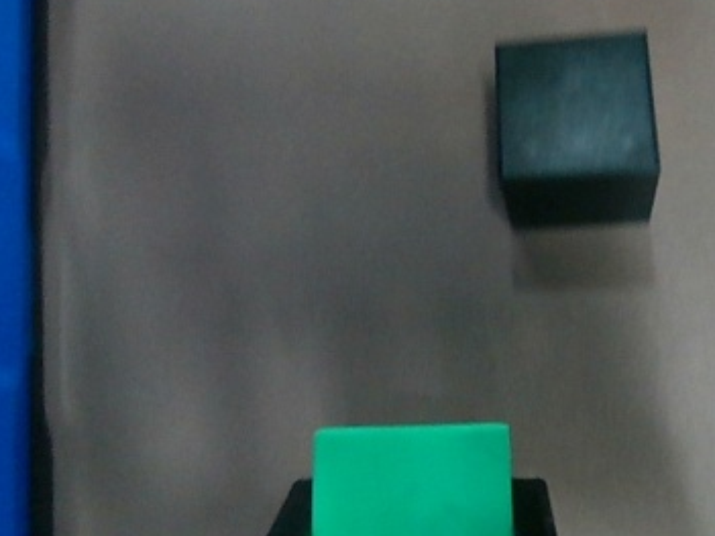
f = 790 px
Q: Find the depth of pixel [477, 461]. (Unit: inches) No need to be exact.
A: approximately 5 inches
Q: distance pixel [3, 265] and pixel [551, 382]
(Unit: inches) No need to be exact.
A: approximately 6 inches
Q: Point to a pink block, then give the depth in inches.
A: no pink block in view
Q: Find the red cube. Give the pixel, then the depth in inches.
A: no red cube visible
